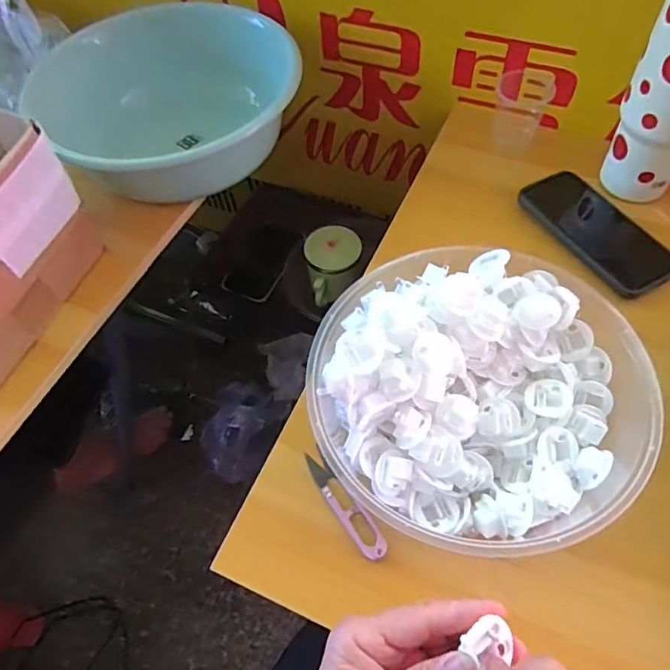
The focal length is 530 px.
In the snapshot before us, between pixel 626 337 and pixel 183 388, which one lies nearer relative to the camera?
pixel 626 337

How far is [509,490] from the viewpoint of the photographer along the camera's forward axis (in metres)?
0.381

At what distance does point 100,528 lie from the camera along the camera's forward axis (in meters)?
0.920

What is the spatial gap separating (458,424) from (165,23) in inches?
23.67

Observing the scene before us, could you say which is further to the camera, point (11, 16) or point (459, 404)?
point (11, 16)

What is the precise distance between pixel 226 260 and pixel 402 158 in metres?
0.336

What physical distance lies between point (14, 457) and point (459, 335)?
739mm

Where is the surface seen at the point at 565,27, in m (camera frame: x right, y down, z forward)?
(0.332, -0.443, 0.760)

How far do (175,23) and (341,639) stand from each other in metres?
0.696

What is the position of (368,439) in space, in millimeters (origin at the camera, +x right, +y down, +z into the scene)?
(25, 78, 389)

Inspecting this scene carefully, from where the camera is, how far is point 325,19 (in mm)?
667

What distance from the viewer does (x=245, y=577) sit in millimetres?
431

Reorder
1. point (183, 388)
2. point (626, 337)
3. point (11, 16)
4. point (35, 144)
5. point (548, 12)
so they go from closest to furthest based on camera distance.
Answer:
point (626, 337) < point (35, 144) < point (11, 16) < point (548, 12) < point (183, 388)

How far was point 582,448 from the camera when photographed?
382 millimetres

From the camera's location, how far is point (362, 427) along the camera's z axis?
38.2 cm

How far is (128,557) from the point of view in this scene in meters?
0.928

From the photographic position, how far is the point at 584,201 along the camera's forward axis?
612mm

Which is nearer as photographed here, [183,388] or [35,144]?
[35,144]

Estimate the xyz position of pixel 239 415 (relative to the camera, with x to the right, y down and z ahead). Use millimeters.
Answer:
(-169, 145, 948)

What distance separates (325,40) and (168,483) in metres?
0.773

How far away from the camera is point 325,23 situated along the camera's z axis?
66.9cm

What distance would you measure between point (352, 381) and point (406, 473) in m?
0.079

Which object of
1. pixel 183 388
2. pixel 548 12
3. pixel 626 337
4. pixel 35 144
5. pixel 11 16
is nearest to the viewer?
pixel 626 337
